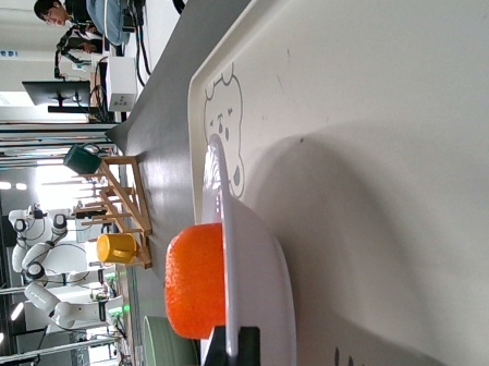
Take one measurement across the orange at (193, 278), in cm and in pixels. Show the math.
Actual span ~ 6.0 cm
Opposite edges: (192, 226), (196, 338)
Apparent span = sqrt((196 - 192)**2 + (338 - 226)**2) = 112 px
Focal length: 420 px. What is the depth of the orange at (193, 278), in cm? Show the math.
Depth = focal length * actual span / apparent span = 420 * 6.0 / 112 = 22.5 cm
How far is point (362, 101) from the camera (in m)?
0.16
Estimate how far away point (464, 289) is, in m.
0.12
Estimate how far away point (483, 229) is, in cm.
11.5
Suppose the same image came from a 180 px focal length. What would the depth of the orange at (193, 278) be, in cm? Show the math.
Depth = focal length * actual span / apparent span = 180 * 6.0 / 112 = 9.6 cm
